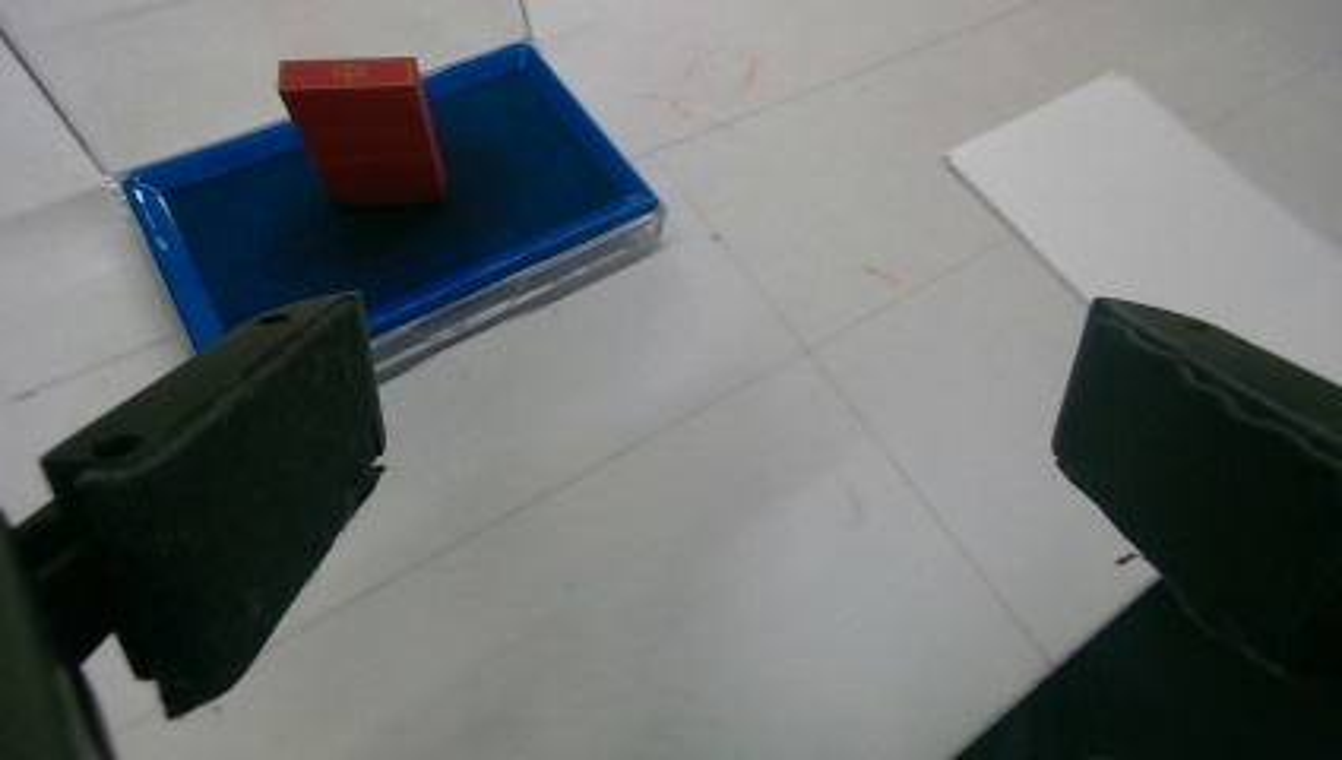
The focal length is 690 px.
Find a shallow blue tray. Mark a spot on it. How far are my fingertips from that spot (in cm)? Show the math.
Where the fingertips would meet: pixel (701, 350), depth ≈ 10.8 cm
Shallow blue tray: pixel (257, 248), depth ≈ 19.2 cm
Ahead = object depth − fingertip depth = 19.2 − 10.8 = 8.4 cm
Right of the fingertips ≈ -12.1 cm
Down from the fingertips ≈ -3.3 cm
Distance = √(ahead² + right² + down²) = √(8.4² + (-12.1)² + (-3.3)²) = 15.1 cm
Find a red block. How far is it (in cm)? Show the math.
Pixel: (352, 99)
Opposite edges: (300, 134), (433, 129)
Apparent size = √((433 − 300)² + (134 − 129)²) = 133 px
Real size ≈ 3.3 cm
Distance = focal length × real size / apparent size = 690 × 3.3 / 133 = 17.1 cm
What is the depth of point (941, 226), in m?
0.243
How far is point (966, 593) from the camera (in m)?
0.184
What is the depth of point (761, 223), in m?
0.235
